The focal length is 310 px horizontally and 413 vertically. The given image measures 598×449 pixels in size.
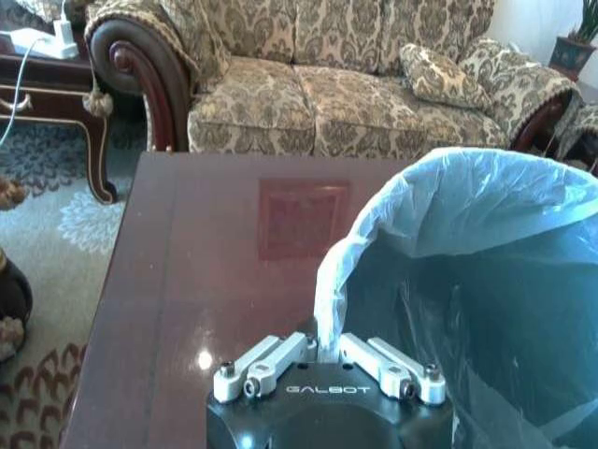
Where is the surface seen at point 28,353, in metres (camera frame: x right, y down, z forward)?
(-0.894, 0.308, 0.991)

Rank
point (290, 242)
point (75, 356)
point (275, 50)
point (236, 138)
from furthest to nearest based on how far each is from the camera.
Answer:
point (275, 50)
point (236, 138)
point (75, 356)
point (290, 242)

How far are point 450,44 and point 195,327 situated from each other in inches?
81.60

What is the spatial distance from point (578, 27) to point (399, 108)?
216.5cm

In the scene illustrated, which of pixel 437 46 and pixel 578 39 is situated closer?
pixel 437 46

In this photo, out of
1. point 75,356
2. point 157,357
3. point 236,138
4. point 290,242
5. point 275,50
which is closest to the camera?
point 157,357

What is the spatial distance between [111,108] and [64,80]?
0.204m

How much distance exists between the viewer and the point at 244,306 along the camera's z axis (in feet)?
1.891

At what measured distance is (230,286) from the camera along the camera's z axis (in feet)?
1.978

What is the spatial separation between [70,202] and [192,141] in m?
0.663

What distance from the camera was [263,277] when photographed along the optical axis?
631 mm

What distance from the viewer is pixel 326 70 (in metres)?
1.736

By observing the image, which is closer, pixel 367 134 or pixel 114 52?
pixel 114 52

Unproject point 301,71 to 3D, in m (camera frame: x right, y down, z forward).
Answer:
(-0.005, -0.644, 1.677)

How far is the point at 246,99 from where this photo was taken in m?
1.313

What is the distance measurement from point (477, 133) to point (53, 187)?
2.120m

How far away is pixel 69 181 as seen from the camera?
148.2 centimetres

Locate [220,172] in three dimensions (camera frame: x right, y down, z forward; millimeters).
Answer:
(-228, -116, 858)

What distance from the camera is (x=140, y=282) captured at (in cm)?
57.5

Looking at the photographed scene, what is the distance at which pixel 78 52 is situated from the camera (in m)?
1.185

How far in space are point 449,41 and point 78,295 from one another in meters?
2.232

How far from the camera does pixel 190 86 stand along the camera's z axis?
50.27 inches

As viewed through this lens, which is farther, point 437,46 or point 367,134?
point 437,46
